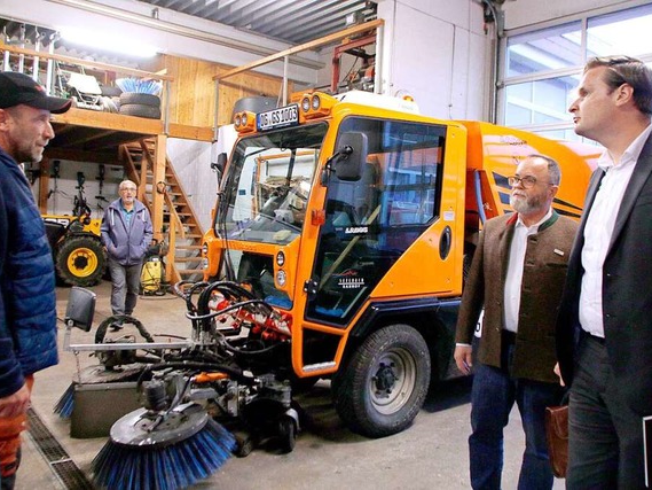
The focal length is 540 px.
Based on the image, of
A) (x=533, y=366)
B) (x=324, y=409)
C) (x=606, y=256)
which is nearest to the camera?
(x=606, y=256)

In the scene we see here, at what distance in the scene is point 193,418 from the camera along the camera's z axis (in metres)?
2.66

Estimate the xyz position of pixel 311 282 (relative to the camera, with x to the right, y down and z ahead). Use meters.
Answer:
(-0.08, 0.22, 3.06)

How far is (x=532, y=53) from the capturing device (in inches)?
350

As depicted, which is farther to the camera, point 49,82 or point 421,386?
point 49,82

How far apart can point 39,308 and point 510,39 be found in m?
9.02

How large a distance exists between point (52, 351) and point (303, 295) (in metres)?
1.54

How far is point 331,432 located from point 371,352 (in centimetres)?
63

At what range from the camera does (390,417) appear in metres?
3.40

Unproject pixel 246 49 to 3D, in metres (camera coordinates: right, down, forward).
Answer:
(-1.64, -4.04, 11.19)

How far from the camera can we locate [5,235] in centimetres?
152

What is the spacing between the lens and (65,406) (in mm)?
3333

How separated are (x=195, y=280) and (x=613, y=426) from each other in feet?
28.6

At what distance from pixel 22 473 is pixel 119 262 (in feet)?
10.1

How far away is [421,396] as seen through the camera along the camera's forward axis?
3559mm

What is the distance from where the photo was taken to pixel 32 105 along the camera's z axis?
5.50 ft

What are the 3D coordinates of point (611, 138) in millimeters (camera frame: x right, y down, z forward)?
(849, -317, 1607)

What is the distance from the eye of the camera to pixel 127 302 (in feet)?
19.4

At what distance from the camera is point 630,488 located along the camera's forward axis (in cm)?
144

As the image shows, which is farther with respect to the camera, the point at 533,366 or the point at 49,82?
the point at 49,82

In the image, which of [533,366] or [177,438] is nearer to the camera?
[533,366]

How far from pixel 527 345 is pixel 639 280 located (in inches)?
28.3

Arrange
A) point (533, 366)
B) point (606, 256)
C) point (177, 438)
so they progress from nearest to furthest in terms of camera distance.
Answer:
point (606, 256) → point (533, 366) → point (177, 438)
